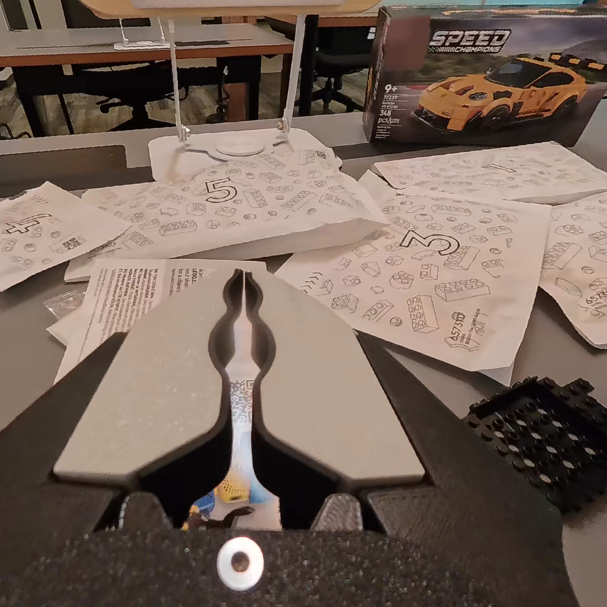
Question: How much is the distance from the spot at (553, 93) to the spot at (224, 252)?
a) 0.232 m
b) 0.115 m
c) 0.467 m
d) 0.057 m
Answer: c) 0.467 m

Question: Tell me which of the spot at (181, 276) and the spot at (131, 170) sits nearer to the lens.
a) the spot at (131, 170)
b) the spot at (181, 276)
Answer: b) the spot at (181, 276)

Question: Estimate the distance between the camera and the spot at (224, 252).
a) 0.071 m
b) 0.576 m
c) 0.287 m
d) 0.143 m
Answer: c) 0.287 m

Question: How far are the spot at (154, 457) and the spot at (307, 430) from each other?
a) 0.041 m
b) 0.028 m
Answer: b) 0.028 m

Question: What's the distance to the spot at (406, 96) from the camera position?
a) 0.330 m
b) 1.171 m
c) 0.768 m
d) 0.504 m
Answer: d) 0.504 m

Question: Tell me how far into the scene the spot at (154, 457) sits, measured from the camera.
a) 0.063 m
b) 0.023 m
c) 0.038 m
Answer: a) 0.063 m

Question: What distance is there between the spot at (181, 276) and the spot at (406, 96)?
a) 0.227 m
b) 0.400 m
Answer: b) 0.400 m

